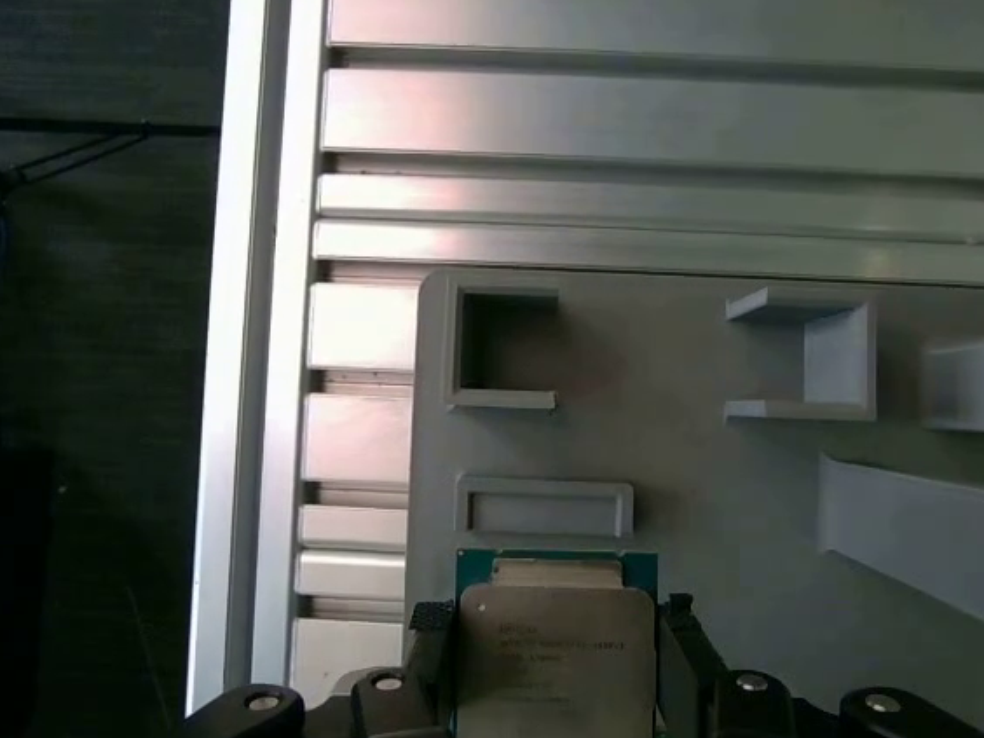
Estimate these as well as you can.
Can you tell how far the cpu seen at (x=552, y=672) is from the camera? Approximately 15 centimetres.
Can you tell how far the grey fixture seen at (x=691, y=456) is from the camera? Approximately 24 centimetres.
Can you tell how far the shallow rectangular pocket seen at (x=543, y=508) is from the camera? Approximately 23 centimetres.
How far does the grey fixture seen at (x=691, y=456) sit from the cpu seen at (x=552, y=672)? Straight line: 11 centimetres.
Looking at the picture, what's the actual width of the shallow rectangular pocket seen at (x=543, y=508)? Close to 2 centimetres.
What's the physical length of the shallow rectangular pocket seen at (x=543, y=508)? around 6 centimetres
